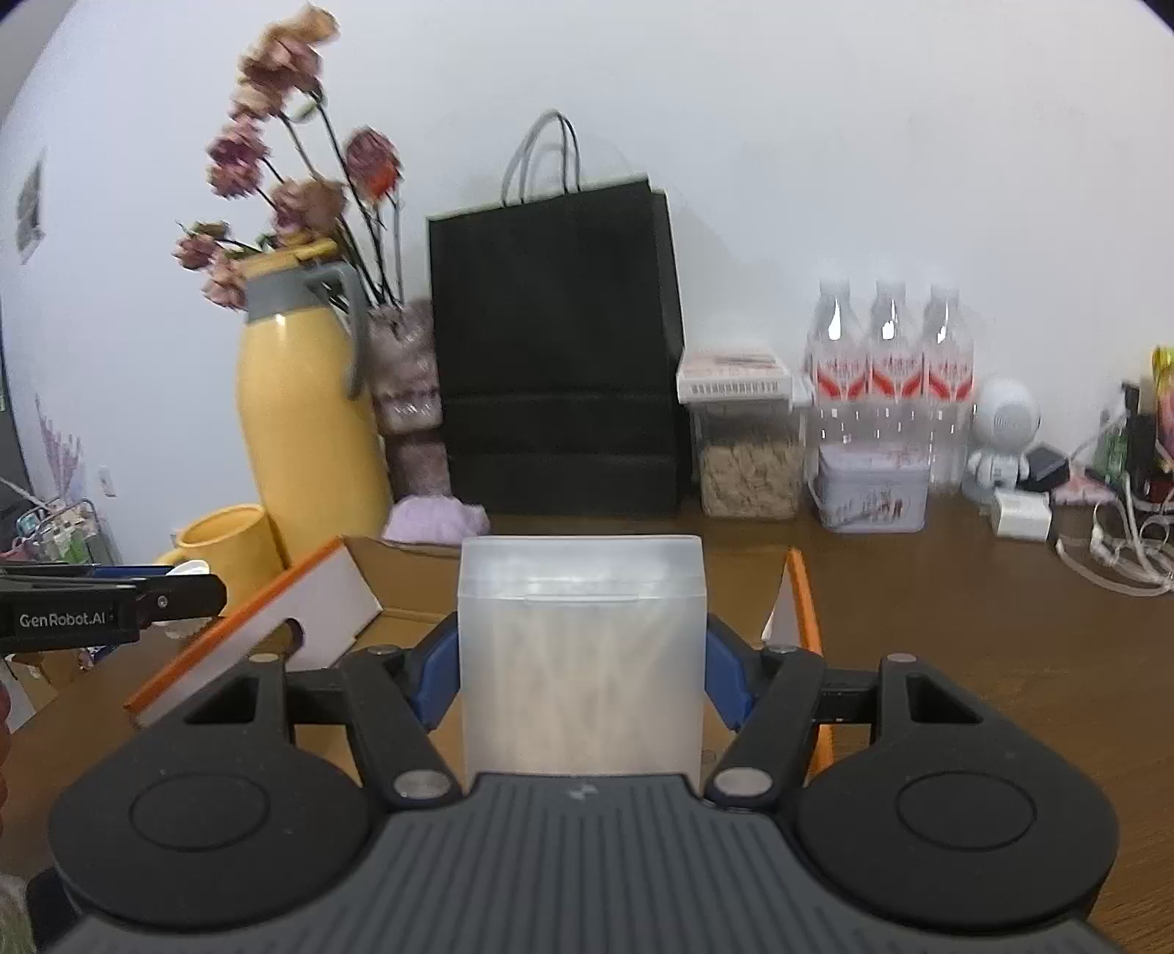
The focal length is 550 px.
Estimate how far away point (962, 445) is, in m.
0.489
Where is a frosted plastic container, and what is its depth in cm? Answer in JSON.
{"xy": [582, 654], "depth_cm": 11.4}
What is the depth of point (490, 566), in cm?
12.3
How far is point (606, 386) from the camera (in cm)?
51.1
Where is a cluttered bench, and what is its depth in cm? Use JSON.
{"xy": [991, 624], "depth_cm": 30.3}
